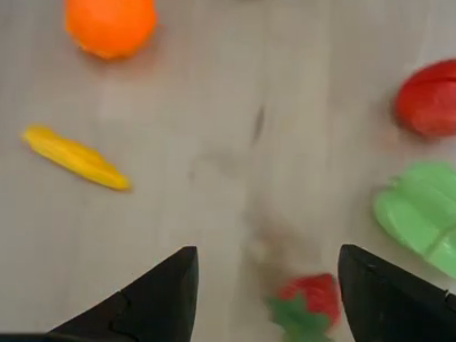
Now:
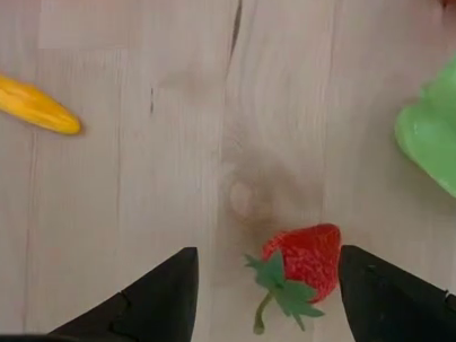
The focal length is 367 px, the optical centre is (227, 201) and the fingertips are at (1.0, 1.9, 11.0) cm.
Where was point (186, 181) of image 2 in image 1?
[215, 234]
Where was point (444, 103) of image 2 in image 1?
[410, 190]
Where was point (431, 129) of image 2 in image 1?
[403, 206]
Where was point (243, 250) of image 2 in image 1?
[261, 292]
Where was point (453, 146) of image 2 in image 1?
[417, 219]
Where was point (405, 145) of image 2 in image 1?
[387, 216]
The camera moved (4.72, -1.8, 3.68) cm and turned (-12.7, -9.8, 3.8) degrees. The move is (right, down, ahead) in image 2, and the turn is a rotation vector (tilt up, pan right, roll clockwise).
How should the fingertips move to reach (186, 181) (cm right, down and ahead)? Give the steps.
In image 1: (215, 234)
Lens distortion: small
Corrected for the turn = (215, 234) rotated by (12.7, 9.8, -3.8) degrees = (278, 151)
Disparity in x = 278 - 186 = 92 px
Pixels from centre = 278 - 227 = 51 px
Depth = (focal length · move right - pixels from centre · move ahead) / disparity = (367 · 4.72 - 51 · 3.68) / 92 = (1732.24 - 187.68) / 92 = 1544.56 / 92 = 16.8 cm
Right of the camera = (x - centre x) · depth / focal length = (186 - 227) · 16.8 / 367 = -1.9 cm
Down from the camera = (y - centre y) · depth / focal length = (181 - 201) · 16.8 / 367 = -0.9 cm
Offset = (right, down, depth) - fingertips = (-1.9, -0.9, 16.8) - (1.0, 1.9, 11.0) = (-2.9, -2.8, 5.8) cm
If I closed now, would that point be between the fingertips? no
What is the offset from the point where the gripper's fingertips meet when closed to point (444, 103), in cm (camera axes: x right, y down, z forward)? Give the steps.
In image 1: (410, 190)
Lens distortion: small
Corrected for the turn = (410, 190) rotated by (12.7, 9.8, -3.8) degrees = (502, 84)
Disparity in x = 502 - 444 = 58 px
Pixels from centre = 502 - 227 = 275 px
Depth = (focal length · move right - pixels from centre · move ahead) / disparity = (367 · 4.72 - 275 · 3.68) / 58 = (1732.24 - 1012) / 58 = 720.24 / 58 = 12.4 cm
Right of the camera = (x - centre x) · depth / focal length = (444 - 227) · 12.4 / 367 = 7.3 cm
Down from the camera = (y - centre y) · depth / focal length = (103 - 201) · 12.4 / 367 = -3.3 cm
Offset = (right, down, depth) - fingertips = (7.3, -3.3, 12.4) - (1.0, 1.9, 11.0) = (6.3, -5.2, 1.4) cm
If I closed now, would that point be between the fingertips? no
